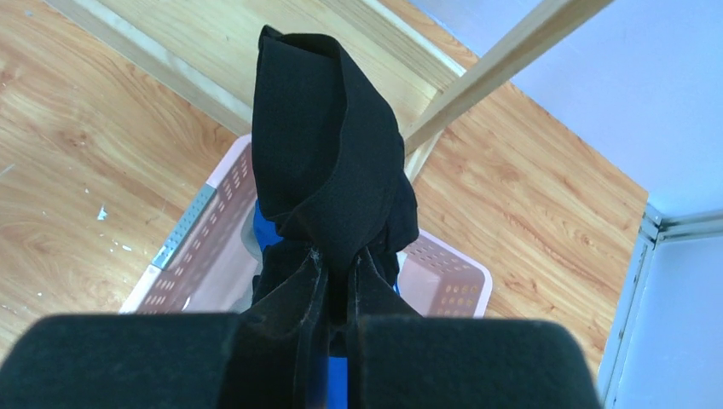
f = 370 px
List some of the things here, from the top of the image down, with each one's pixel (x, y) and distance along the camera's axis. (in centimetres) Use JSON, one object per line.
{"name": "wooden rack", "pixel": [198, 48], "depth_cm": 42.7}
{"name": "pink plastic basket", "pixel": [205, 264], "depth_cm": 38.0}

